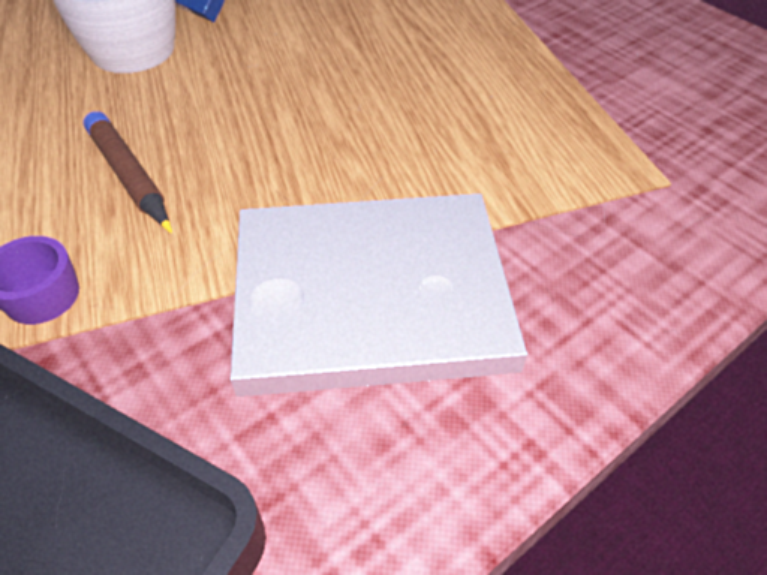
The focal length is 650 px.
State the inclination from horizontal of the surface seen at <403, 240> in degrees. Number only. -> 0
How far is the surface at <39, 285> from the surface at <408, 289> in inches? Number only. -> 5.7
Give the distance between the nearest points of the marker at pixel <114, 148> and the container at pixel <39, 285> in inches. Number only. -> 1.5
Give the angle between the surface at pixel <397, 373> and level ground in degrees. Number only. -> 90
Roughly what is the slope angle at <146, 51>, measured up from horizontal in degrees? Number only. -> 75
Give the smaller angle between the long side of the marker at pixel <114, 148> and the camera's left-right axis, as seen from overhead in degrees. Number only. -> 55
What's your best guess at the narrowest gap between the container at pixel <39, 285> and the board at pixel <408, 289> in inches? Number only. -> 2.6
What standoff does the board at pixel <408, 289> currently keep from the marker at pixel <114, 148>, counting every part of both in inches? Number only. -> 1.2
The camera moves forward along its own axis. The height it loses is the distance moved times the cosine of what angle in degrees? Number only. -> 39
